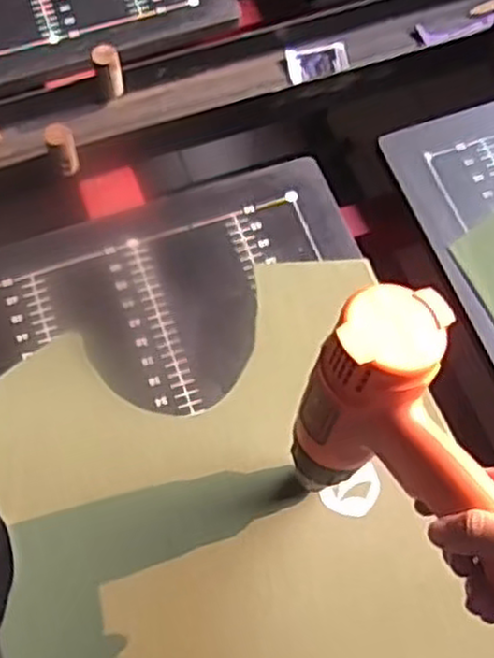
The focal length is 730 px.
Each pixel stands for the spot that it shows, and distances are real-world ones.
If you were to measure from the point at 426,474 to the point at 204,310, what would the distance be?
287 mm

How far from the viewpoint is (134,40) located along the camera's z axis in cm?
80.4

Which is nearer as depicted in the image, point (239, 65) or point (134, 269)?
point (134, 269)

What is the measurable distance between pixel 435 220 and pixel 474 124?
12.4 cm

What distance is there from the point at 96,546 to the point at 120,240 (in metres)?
0.288

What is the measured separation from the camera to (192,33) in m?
0.804

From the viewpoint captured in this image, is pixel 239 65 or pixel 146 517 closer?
pixel 146 517

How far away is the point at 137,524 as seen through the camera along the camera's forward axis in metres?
0.583

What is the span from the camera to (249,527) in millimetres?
579

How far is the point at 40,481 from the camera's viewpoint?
0.595 m

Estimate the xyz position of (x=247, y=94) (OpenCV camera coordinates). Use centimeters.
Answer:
(-0.2, -23.8, 78.1)

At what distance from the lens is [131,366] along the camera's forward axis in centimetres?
63.9

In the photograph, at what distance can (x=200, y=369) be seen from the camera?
0.640m

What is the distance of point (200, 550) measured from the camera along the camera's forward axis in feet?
1.881

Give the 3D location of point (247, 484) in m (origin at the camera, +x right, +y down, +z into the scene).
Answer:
(-0.001, 0.130, 0.595)

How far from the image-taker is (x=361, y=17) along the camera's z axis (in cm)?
81.3

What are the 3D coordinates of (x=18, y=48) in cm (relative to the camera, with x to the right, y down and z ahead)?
(-24.7, -29.7, 79.9)

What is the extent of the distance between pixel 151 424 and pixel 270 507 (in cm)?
12.4

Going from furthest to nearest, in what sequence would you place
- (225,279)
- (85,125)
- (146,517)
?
(85,125) > (225,279) > (146,517)

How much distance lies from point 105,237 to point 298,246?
18.4cm

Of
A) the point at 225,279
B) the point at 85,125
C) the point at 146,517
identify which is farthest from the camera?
the point at 85,125

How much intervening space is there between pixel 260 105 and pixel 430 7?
0.215 meters
